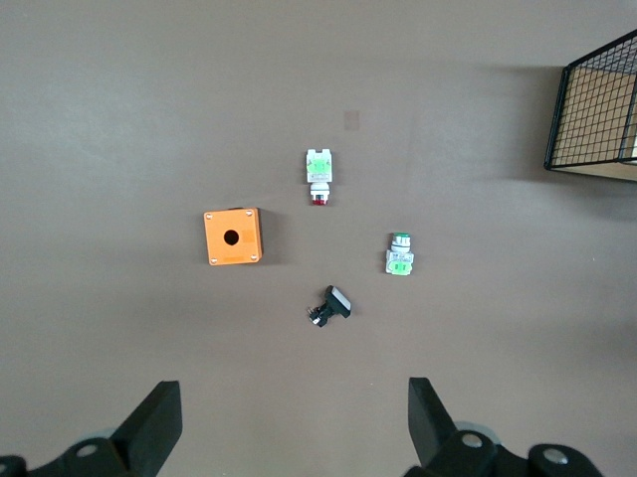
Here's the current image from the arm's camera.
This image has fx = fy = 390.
Compute the depth of the spot at column 23, row 415 in camera coordinates. Reply in plain English.

In this image, the depth of the spot at column 23, row 415 is roughly 25.6 in.

Measure the spot at column 267, row 43 to the table at column 295, row 417, straight line. Reply in plain English.

A string stretched from the spot at column 267, row 43 to the table at column 295, row 417 would measure 23.9 in.

Which one is more in the foreground, the spot at column 164, row 415 or the spot at column 580, row 362? Reply in plain English.

Depth-wise, of the spot at column 164, row 415 and the spot at column 580, row 362, the nearer is the spot at column 164, row 415.

Compare the table at column 295, row 417 with the spot at column 267, row 43: which one is closer to the camera? Reply in plain English.

Comparing the table at column 295, row 417 and the spot at column 267, row 43, the smaller distance from the camera belongs to the spot at column 267, row 43.

10 in — is the spot at column 9, row 333 closer than that to the camera? Write 1 for yes and 0 for no.

0

What's the depth of the spot at column 600, row 369 in this frame? Reply in plain English.

Along the camera's viewing axis, the spot at column 600, row 369 is 25.8 in out.

Say the depth of the spot at column 505, row 316. Reply in plain English.

The picture puts the spot at column 505, row 316 at a depth of 25.2 in.

